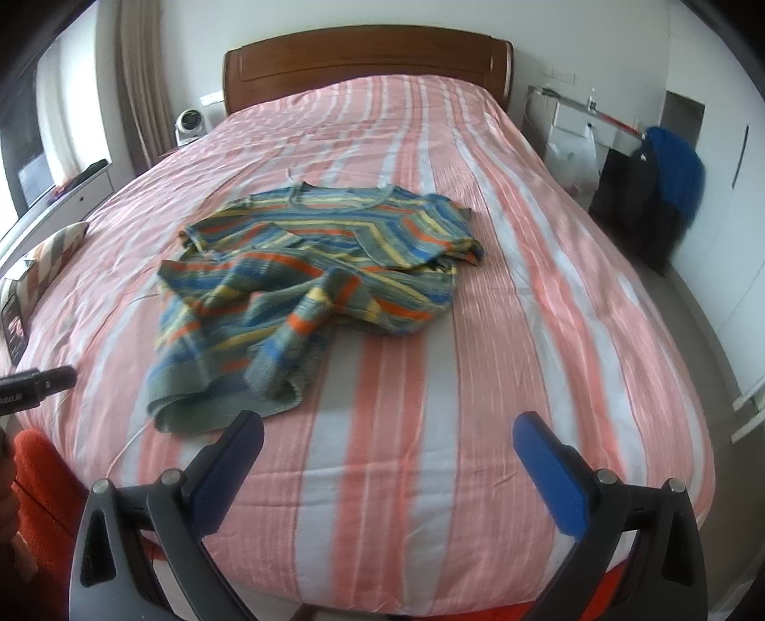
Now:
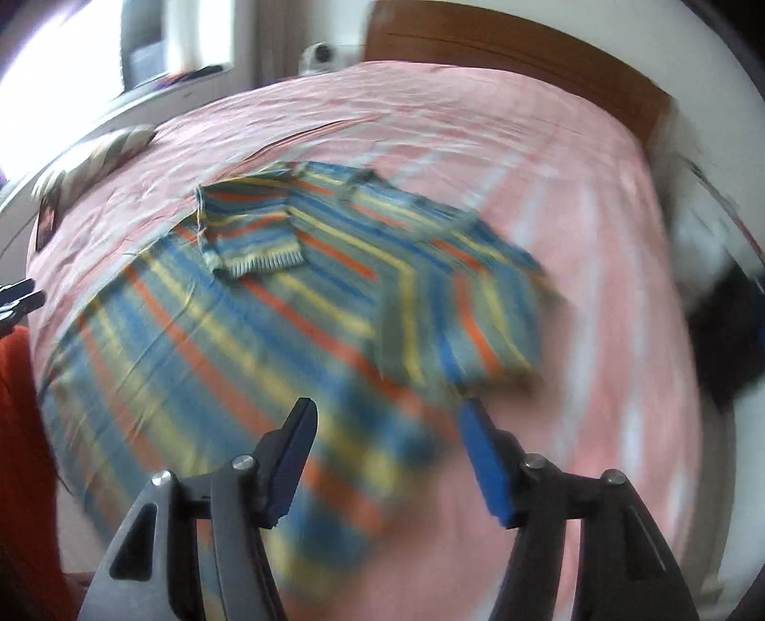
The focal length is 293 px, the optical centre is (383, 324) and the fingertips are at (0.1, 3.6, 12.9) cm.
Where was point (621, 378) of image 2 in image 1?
[537, 238]
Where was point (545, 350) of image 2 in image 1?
[475, 234]
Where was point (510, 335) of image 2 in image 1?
[452, 233]
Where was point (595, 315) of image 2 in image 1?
[499, 211]
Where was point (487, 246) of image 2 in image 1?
[411, 199]
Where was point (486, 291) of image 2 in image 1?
[424, 219]
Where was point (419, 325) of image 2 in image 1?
[395, 247]
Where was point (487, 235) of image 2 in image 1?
[407, 195]
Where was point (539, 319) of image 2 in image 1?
[463, 222]
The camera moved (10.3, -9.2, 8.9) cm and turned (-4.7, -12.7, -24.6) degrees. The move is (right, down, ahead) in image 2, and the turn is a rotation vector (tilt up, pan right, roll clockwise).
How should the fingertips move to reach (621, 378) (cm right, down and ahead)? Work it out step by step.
Same point in image 1: (537, 238)
Lens distortion: too large to triangulate
Depth ≈ 21.6 cm
Right of the camera ≈ 23.7 cm
Down from the camera ≈ 5.4 cm
From the fingertips = (right, down, depth) - fingertips = (23.7, 5.4, 21.6) - (0.1, 3.6, 12.9) = (23.6, 1.8, 8.7) cm
Between the fingers? no
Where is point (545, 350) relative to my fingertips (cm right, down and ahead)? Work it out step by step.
Same point in image 1: (475, 234)
Lens distortion: too large to triangulate
Depth ≈ 23.0 cm
Right of the camera ≈ 14.3 cm
Down from the camera ≈ 2.3 cm
From the fingertips = (right, down, depth) - fingertips = (14.3, 2.3, 23.0) - (0.1, 3.6, 12.9) = (14.2, -1.3, 10.1) cm
Between the fingers? no
